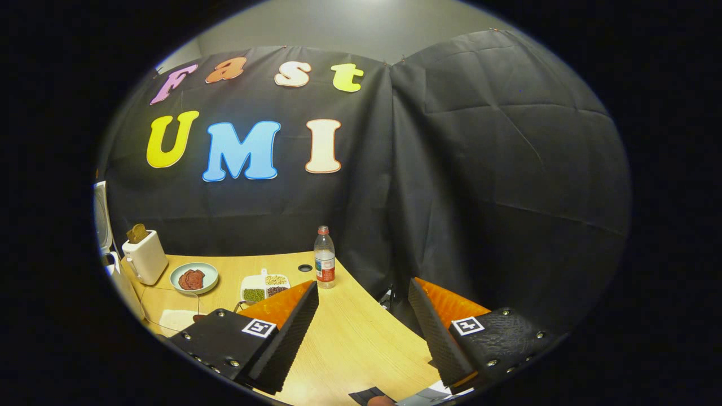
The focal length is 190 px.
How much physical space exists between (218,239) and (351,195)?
0.678 metres

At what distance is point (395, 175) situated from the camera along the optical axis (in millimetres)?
768

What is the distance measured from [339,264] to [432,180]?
516mm

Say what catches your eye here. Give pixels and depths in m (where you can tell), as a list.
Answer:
- plastic water bottle (324, 258)
- white toaster (145, 256)
- wooden table (349, 344): 0.281 m
- pale plate (194, 278)

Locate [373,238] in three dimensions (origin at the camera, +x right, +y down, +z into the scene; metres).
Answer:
(0.053, 0.174, 0.848)

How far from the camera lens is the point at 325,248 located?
1.604 ft

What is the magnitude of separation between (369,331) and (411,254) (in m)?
0.424

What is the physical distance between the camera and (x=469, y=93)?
1.528 feet

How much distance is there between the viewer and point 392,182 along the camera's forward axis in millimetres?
788

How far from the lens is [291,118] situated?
69.6 centimetres

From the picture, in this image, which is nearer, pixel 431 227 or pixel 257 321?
pixel 257 321

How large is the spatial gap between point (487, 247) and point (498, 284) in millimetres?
171

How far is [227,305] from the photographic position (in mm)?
319

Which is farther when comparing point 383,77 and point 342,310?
point 383,77

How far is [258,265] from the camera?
1.897 ft

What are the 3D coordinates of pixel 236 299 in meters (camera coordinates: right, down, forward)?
(-0.356, 0.301, 0.359)

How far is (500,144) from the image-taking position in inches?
16.78

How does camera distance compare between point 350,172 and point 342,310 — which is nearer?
point 342,310
